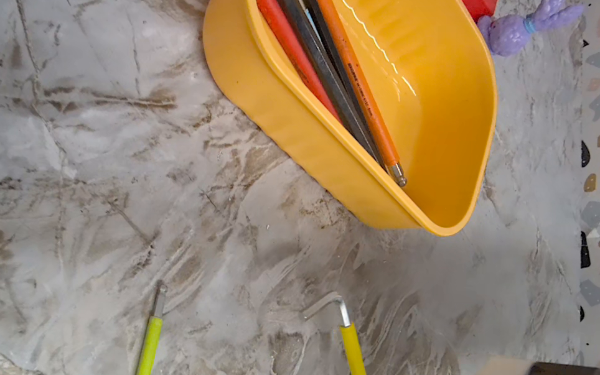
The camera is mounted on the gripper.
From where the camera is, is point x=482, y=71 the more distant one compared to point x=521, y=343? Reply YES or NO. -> NO
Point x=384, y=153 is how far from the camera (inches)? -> 15.0 inches
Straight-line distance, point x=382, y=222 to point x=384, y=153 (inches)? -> 2.5 inches
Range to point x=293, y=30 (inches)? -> 12.6 inches
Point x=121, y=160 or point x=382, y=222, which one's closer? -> Point x=121, y=160
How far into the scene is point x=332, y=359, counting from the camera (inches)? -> 12.9 inches
